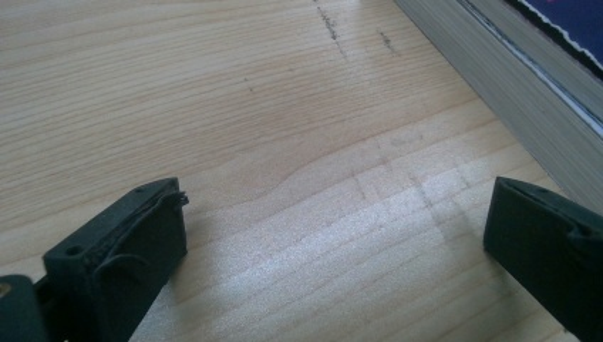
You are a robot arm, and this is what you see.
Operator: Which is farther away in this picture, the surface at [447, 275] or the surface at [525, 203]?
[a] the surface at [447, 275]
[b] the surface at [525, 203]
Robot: [a]
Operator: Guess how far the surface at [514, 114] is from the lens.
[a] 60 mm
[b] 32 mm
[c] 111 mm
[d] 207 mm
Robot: [c]
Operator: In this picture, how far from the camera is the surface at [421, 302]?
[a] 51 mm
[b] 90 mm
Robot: [b]
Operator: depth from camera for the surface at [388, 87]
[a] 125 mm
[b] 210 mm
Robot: [a]
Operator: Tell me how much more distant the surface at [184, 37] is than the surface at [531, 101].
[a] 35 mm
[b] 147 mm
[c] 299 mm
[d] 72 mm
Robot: [a]
